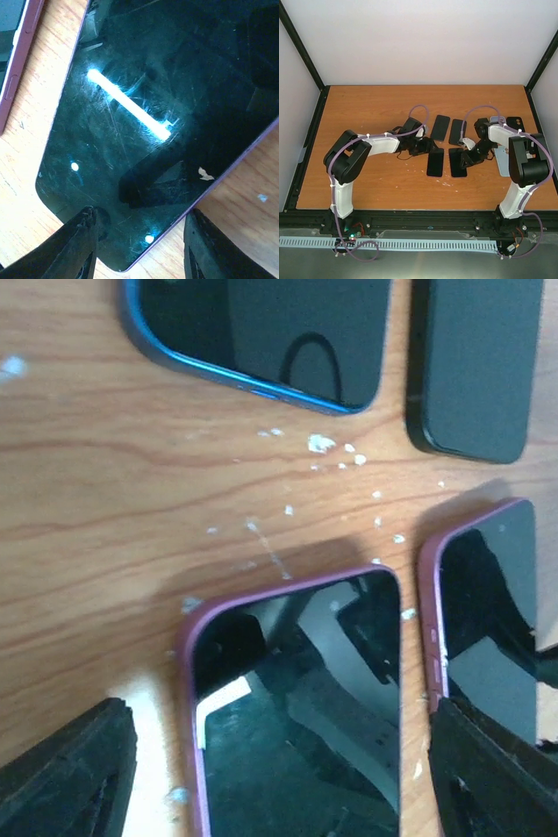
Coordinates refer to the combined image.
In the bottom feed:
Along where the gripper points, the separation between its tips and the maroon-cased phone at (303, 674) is 2.4 cm.
